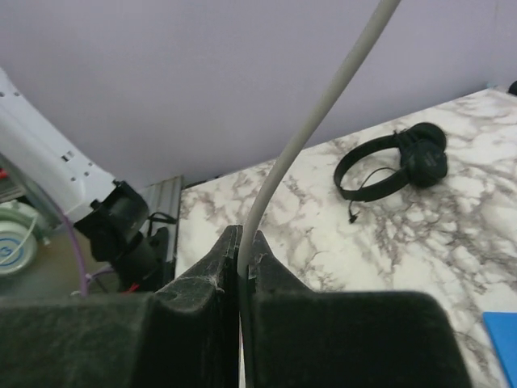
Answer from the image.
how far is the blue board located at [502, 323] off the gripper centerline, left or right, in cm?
right by 23
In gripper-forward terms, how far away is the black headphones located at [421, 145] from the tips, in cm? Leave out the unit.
28
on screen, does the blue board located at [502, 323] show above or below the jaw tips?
below
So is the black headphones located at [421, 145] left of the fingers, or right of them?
right
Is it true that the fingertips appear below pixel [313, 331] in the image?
no
